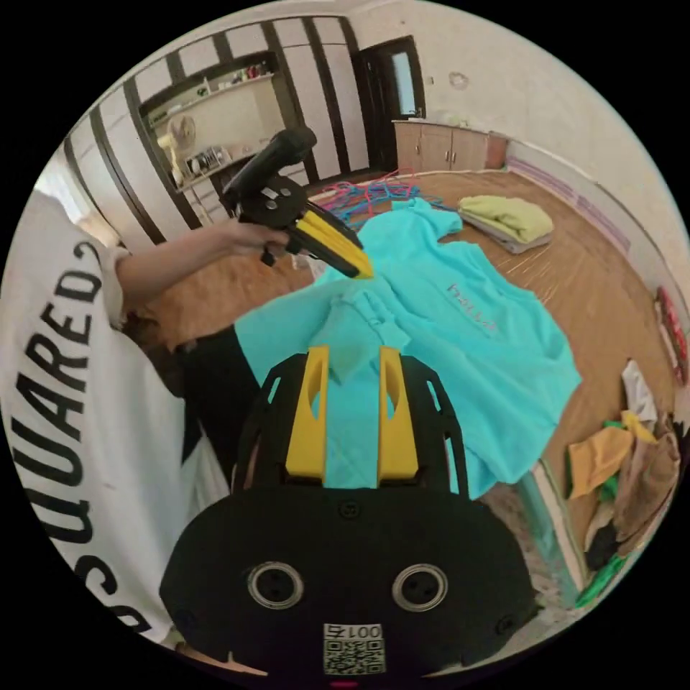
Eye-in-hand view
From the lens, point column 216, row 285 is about 168 cm away.
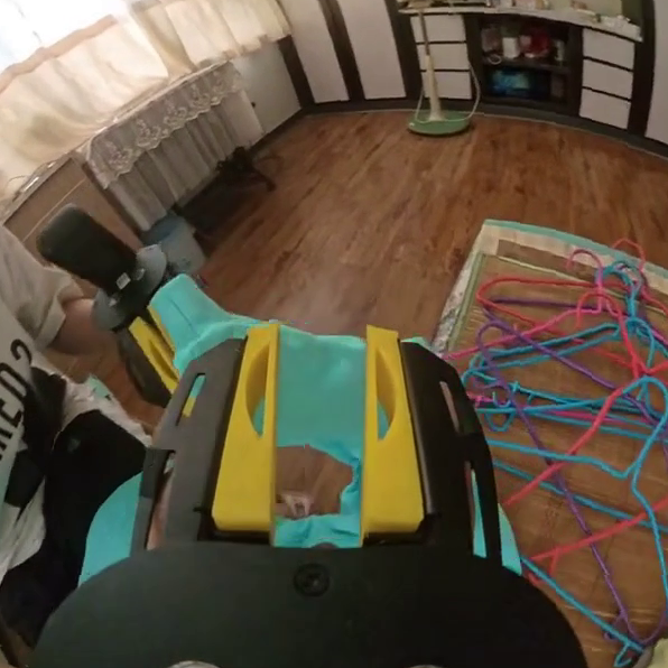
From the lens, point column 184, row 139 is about 122 cm away.
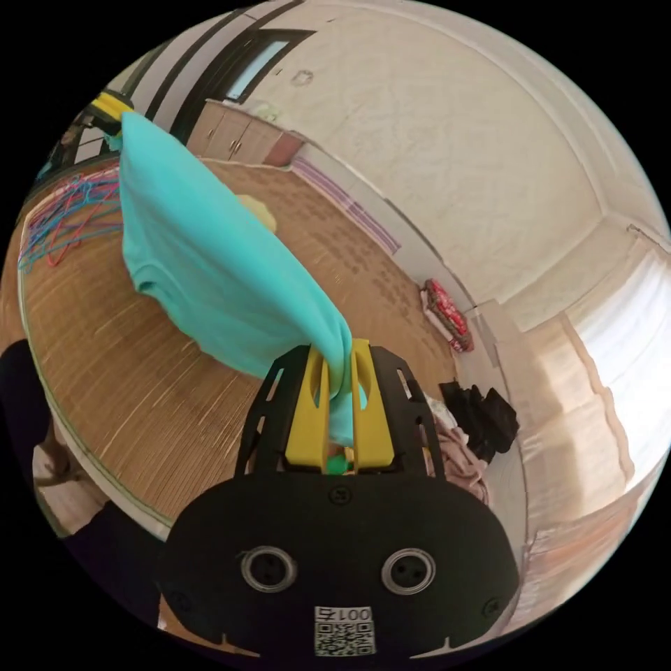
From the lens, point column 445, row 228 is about 136 cm away.
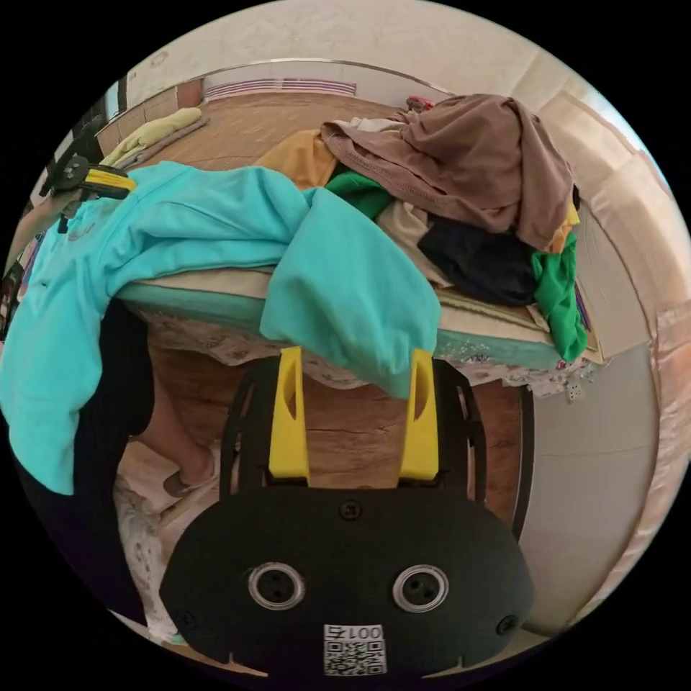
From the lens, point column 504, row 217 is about 16 cm away.
